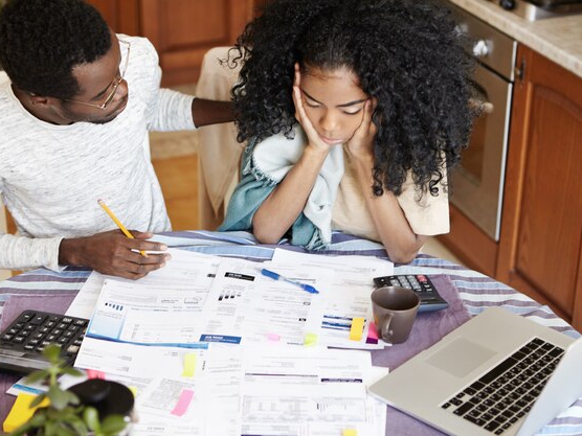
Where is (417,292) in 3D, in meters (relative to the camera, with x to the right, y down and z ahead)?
(0.21, 0.13, 1.59)

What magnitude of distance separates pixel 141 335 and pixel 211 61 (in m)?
0.88

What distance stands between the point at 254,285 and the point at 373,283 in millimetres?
208

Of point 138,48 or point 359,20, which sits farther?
point 138,48

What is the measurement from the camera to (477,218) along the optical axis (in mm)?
2863

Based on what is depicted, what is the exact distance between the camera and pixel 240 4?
424 cm

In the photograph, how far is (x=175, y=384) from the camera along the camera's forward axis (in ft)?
4.61

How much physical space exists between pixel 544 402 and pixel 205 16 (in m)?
3.30

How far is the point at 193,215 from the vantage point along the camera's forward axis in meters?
3.33

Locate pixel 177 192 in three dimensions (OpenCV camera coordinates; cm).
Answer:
(-42, -9, 348)

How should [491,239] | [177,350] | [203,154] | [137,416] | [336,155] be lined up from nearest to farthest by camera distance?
[137,416], [177,350], [336,155], [203,154], [491,239]

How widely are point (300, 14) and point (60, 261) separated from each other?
63 centimetres

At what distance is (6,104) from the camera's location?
1.73 metres

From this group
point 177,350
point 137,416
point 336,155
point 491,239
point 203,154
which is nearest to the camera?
point 137,416

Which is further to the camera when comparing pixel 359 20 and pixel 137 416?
pixel 359 20

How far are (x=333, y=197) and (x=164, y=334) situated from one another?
19.7 inches

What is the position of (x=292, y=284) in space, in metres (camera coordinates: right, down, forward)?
(0.00, 0.12, 1.64)

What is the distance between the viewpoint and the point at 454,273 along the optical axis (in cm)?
170

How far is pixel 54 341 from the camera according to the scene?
58.4 inches

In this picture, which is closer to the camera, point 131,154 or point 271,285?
point 271,285

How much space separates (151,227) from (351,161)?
1.69 ft

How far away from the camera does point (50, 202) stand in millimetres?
1865

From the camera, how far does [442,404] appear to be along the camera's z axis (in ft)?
4.48
